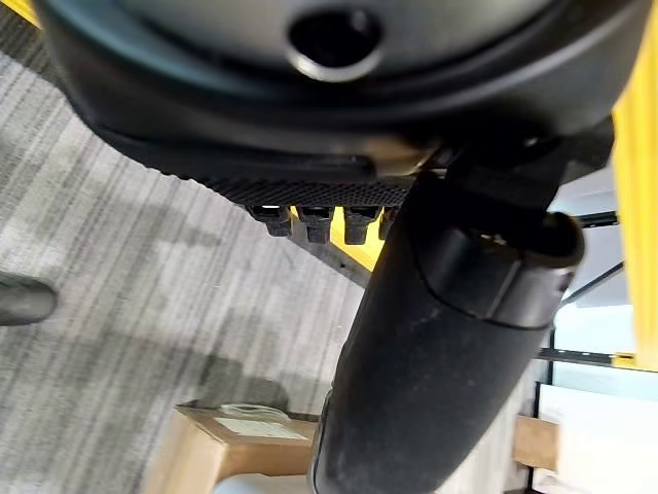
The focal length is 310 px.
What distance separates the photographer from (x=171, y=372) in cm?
50.5

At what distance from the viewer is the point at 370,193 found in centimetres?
8.8

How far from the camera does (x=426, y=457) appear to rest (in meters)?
0.082

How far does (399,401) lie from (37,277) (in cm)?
52.9

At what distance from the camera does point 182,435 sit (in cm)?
48.2

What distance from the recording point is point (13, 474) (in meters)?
0.380

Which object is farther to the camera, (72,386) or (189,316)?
(189,316)

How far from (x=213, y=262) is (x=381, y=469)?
531 millimetres

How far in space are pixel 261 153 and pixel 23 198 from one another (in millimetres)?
525

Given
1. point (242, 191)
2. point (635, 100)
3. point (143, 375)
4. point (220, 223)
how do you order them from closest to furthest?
point (242, 191), point (635, 100), point (143, 375), point (220, 223)

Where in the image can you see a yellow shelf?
(637,196)

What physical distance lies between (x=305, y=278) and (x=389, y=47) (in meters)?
0.680

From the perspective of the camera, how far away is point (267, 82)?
4.9 cm

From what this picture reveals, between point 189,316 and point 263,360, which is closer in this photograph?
point 189,316

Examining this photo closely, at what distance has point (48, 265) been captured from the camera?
0.417 m

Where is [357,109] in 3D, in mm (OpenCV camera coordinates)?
(3, -24, 50)

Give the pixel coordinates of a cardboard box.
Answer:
(221, 453)

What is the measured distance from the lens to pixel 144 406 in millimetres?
478

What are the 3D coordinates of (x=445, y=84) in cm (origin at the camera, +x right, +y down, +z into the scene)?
(1.5, -2.6, 4.6)
